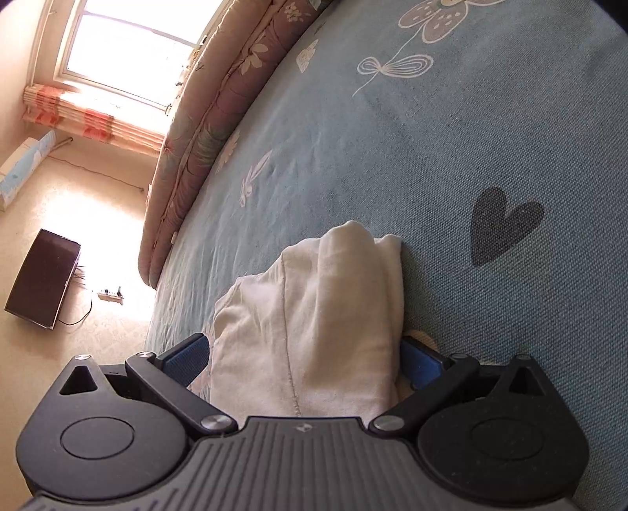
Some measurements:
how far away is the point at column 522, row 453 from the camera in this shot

3.6 cm

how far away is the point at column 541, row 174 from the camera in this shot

9.3 cm

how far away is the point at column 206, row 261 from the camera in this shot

58.2 cm

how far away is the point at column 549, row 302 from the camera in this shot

8.2 cm

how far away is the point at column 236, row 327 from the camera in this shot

25.7 cm

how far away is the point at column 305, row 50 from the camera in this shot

47.7 cm

